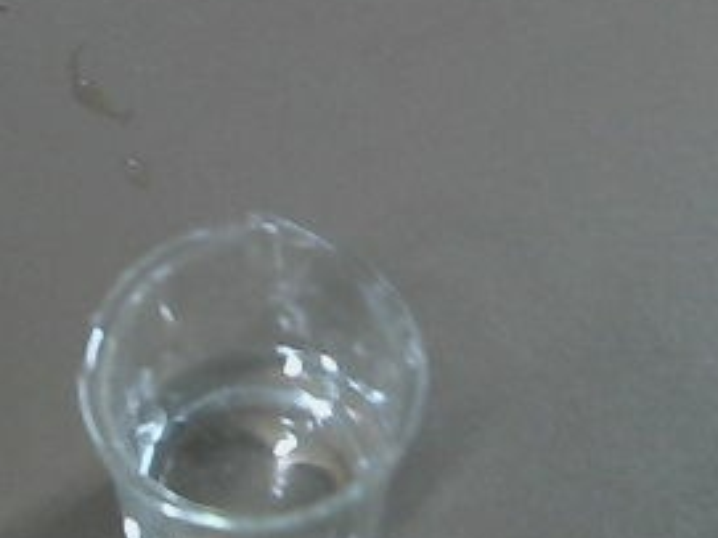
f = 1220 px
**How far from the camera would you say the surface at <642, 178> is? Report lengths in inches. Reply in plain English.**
About 10.8 inches.

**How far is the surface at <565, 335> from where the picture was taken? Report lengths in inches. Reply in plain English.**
It's roughly 10.0 inches from the lens.

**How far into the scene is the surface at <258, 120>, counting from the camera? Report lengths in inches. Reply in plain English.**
10.9 inches.

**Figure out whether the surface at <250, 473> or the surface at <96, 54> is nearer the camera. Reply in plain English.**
Looks like the surface at <250, 473>.

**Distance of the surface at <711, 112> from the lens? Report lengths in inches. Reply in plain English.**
Roughly 11.2 inches from the viewpoint.

